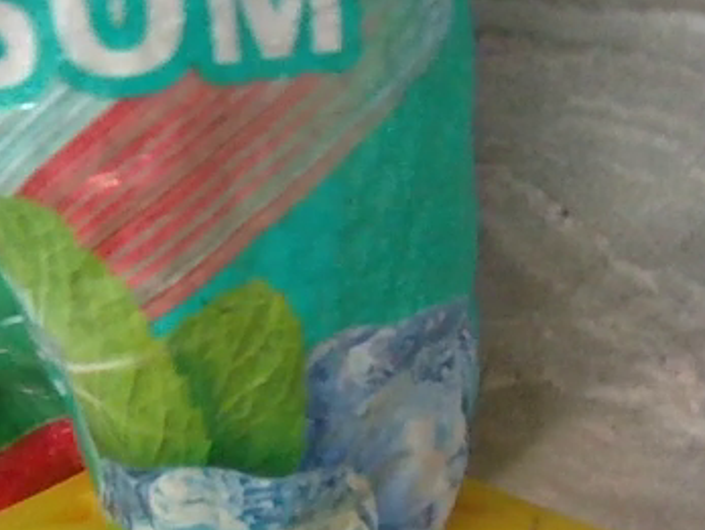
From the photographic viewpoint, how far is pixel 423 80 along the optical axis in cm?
5.9

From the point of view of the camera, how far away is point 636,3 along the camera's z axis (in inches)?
3.11

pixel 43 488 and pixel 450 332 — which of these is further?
pixel 43 488

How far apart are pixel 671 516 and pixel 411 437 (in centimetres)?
4.6

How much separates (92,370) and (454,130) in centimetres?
3.4

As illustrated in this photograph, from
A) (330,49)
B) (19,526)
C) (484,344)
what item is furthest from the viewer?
(484,344)

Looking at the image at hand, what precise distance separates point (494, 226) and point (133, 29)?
5.3cm

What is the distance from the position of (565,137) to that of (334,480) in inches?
1.74

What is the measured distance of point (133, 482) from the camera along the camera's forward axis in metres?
0.063

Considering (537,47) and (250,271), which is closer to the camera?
(250,271)

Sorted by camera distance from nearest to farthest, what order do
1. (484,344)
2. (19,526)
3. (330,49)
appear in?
1. (330,49)
2. (19,526)
3. (484,344)

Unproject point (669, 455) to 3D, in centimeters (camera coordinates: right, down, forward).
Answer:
(3.5, 2.1, 9.5)

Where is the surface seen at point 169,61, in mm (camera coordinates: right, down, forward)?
(-12, -13, 51)

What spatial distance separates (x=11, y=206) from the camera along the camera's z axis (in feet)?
0.180

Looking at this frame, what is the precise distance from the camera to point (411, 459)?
0.224 ft

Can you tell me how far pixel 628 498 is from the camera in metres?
0.098

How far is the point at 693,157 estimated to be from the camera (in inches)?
3.26

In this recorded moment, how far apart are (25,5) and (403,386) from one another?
0.041 metres

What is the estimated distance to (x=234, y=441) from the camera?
0.061 metres

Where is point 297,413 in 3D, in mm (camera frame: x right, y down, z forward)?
(-4, 11, 62)

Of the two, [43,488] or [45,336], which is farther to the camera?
[43,488]

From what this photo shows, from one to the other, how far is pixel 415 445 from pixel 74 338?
2.9 cm

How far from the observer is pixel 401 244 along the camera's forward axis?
2.45 inches
